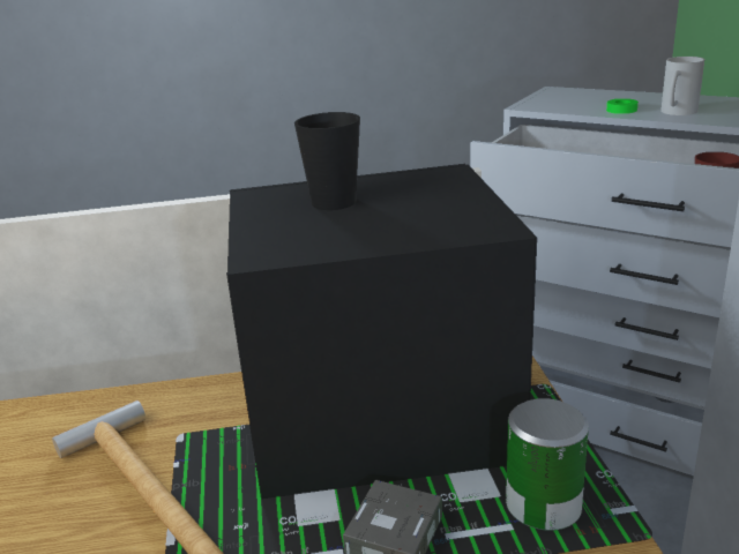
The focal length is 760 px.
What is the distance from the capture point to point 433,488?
816 millimetres

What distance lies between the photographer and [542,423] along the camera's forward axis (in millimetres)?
732

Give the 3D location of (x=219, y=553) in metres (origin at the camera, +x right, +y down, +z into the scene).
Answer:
(-0.142, 0.263, 0.714)

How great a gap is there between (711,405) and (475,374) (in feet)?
1.914

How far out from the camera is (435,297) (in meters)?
0.739

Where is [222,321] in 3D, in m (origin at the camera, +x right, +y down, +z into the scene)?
(-0.251, 0.076, 1.280)

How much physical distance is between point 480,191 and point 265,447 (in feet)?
1.205

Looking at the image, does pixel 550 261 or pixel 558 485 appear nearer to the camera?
pixel 558 485

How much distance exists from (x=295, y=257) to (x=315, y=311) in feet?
0.180

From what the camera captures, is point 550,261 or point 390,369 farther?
point 550,261

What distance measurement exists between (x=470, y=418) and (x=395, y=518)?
136mm

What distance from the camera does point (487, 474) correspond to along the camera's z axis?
83.2cm

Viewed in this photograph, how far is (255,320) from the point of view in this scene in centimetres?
71.9

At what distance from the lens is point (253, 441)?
30.66 inches

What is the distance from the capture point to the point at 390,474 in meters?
0.825

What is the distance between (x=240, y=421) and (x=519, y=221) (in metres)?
0.427

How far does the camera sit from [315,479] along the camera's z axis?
81.2cm

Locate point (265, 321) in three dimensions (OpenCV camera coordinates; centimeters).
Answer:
(-10.0, 4.3, 72.1)

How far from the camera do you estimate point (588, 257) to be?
1.643 m

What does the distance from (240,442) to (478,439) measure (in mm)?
284
